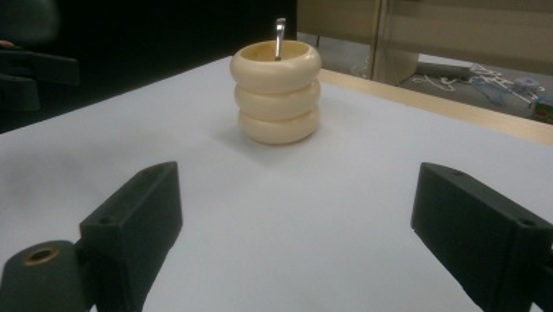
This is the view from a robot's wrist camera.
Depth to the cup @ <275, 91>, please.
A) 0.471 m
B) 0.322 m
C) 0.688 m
B
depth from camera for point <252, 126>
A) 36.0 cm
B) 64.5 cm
A
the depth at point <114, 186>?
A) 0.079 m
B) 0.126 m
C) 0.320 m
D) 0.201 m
C
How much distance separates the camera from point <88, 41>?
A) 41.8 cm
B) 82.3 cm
B
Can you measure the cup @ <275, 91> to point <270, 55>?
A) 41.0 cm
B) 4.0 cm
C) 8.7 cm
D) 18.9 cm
C
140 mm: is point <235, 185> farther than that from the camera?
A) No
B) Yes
B
